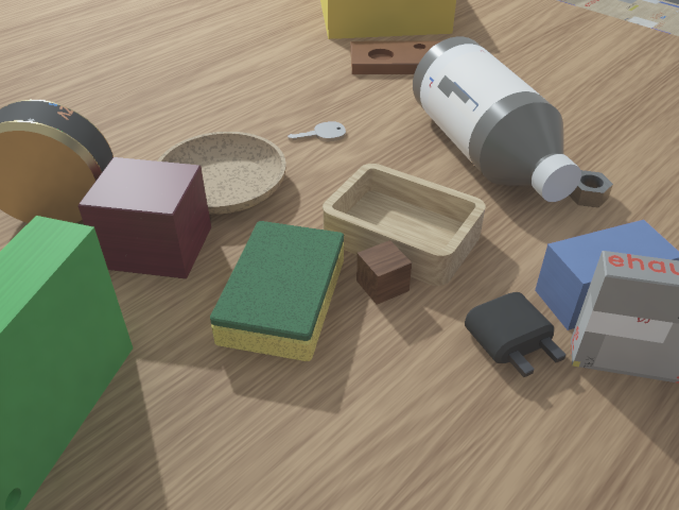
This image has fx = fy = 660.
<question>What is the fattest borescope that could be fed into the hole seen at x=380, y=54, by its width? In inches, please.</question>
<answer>Approximately 1.0 in.</answer>
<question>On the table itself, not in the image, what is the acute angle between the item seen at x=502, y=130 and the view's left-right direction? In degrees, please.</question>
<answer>Approximately 70°.</answer>
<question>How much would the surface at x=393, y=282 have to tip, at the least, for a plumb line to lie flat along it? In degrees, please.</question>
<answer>Approximately 0°.</answer>
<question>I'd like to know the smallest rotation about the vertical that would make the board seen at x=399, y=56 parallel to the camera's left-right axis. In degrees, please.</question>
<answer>Approximately 1°.</answer>
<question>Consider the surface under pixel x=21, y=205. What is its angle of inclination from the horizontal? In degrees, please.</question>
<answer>Approximately 90°.</answer>
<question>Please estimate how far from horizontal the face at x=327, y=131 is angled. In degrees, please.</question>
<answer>Approximately 0°.</answer>
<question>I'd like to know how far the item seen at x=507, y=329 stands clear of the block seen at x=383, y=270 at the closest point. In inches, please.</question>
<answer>Approximately 1.7 in.</answer>
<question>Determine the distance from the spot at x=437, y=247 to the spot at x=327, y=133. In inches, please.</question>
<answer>Approximately 6.5 in.</answer>
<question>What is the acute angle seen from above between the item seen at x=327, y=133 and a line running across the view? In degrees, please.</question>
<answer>Approximately 16°.</answer>
